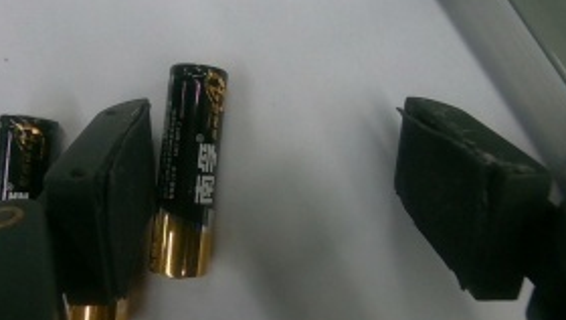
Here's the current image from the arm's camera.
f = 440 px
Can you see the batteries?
yes
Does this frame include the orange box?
no
